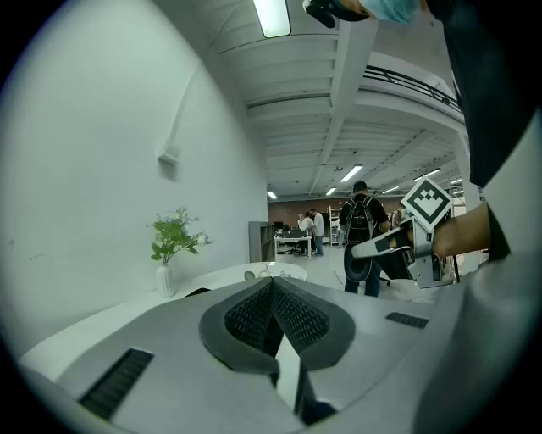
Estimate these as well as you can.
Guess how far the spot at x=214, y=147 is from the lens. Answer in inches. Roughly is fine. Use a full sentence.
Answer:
From where the picture was taken, the spot at x=214, y=147 is about 33 in away.
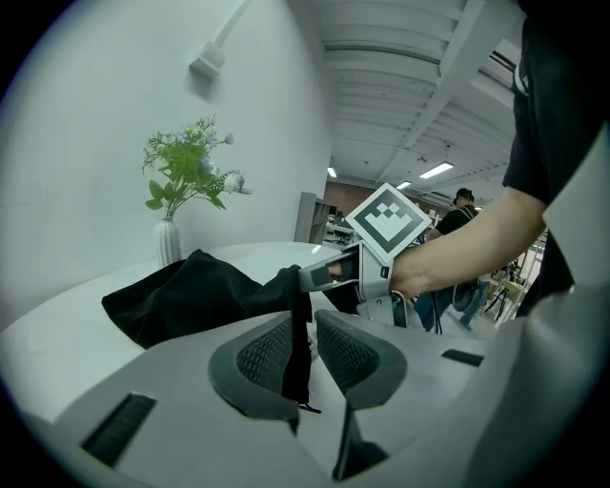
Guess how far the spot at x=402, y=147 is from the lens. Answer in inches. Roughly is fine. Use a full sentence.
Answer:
From where the picture was taken, the spot at x=402, y=147 is about 99 in away.
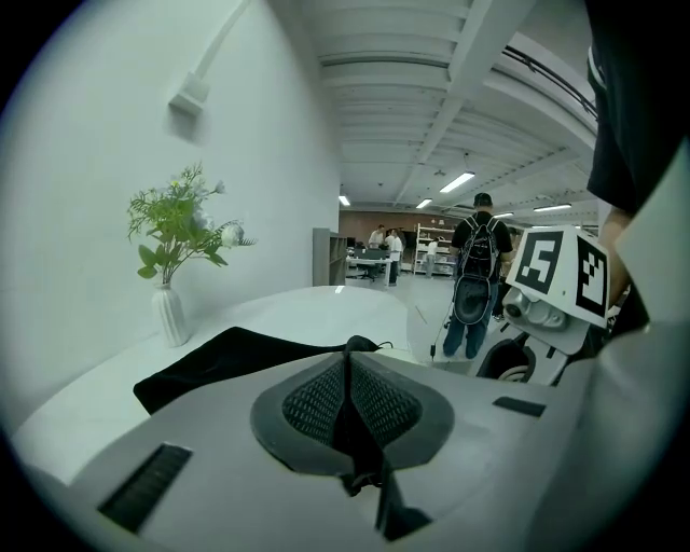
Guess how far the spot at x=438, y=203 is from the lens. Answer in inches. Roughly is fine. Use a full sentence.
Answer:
From where the picture was taken, the spot at x=438, y=203 is about 191 in away.
